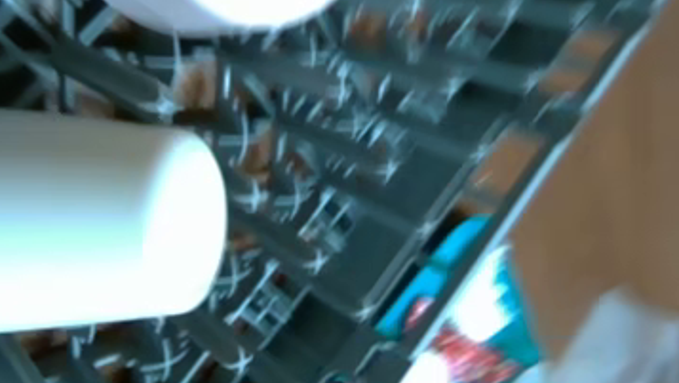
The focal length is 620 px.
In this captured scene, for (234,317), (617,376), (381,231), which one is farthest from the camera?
(617,376)

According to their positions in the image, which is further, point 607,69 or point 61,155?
point 607,69

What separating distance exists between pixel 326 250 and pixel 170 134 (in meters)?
0.208

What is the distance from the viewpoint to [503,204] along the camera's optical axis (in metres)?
0.368

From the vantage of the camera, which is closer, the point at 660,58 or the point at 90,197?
the point at 90,197

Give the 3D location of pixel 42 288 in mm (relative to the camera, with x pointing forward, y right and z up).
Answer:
(174, -82, -27)

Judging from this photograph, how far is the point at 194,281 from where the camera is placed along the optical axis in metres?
0.187

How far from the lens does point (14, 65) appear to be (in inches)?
8.95

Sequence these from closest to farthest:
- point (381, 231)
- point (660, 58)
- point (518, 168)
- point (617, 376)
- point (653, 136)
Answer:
point (381, 231), point (518, 168), point (660, 58), point (653, 136), point (617, 376)

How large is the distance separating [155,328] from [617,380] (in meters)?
0.710

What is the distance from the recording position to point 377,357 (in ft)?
1.144

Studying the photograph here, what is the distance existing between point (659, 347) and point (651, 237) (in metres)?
0.190

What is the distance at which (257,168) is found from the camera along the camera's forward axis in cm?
34.2

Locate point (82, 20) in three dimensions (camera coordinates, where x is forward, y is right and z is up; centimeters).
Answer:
(24.0, -9.9, 6.6)

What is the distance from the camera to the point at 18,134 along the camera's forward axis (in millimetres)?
179

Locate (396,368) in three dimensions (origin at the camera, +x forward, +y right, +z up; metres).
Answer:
(0.341, 0.032, -0.098)

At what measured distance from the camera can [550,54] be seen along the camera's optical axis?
1.346ft

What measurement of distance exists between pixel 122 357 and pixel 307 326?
0.368ft

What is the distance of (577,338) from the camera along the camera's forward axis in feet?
2.847

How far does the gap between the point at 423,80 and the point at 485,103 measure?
125mm

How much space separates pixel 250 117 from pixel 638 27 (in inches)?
10.46

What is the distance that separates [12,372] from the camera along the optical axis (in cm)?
22.5

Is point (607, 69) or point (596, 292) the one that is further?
point (596, 292)
